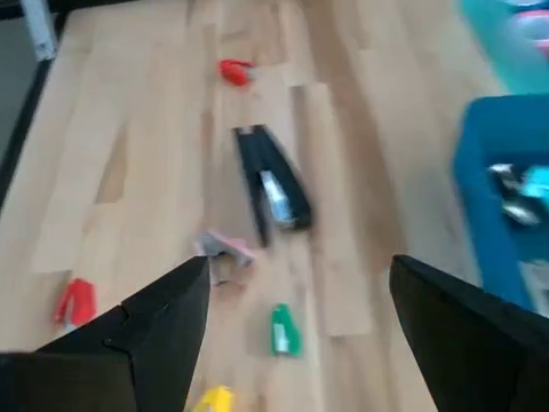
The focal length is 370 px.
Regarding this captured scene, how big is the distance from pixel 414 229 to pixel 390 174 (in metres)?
0.061

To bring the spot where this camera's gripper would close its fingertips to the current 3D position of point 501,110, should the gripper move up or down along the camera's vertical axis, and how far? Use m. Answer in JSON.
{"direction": "up", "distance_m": 0.101}

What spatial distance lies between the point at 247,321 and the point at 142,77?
0.338 metres

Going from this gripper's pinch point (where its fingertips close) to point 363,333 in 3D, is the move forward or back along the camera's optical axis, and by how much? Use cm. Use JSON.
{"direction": "forward", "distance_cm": 18.3}

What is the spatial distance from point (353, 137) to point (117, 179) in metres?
0.254

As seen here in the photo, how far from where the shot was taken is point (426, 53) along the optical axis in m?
0.437

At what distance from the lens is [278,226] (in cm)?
34.5

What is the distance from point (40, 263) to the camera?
35.2 cm

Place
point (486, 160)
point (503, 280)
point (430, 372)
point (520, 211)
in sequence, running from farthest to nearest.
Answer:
point (486, 160)
point (520, 211)
point (503, 280)
point (430, 372)

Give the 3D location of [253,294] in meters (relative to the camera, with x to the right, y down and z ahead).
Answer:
(-0.018, 0.076, 0.316)

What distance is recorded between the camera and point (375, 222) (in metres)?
0.337

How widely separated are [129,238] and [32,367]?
1.111 feet

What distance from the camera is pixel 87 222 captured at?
37.0 cm

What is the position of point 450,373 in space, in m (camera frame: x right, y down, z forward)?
(0.038, 0.036, 0.079)

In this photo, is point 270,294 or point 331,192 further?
point 331,192

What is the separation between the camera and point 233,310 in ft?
1.021

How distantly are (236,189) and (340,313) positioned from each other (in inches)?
6.09

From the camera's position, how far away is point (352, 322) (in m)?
0.297

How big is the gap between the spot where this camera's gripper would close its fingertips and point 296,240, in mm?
228

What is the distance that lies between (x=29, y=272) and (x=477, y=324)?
1.287 ft

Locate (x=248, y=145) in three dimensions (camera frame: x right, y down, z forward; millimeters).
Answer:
(-25, -58, 361)

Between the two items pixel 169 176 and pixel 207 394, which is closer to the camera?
pixel 207 394

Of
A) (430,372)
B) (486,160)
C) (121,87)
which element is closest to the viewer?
(430,372)

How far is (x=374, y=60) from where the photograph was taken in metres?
0.441

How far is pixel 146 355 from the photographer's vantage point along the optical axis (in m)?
0.064

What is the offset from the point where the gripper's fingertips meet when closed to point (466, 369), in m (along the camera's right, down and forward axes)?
(0.028, 0.014, -0.036)
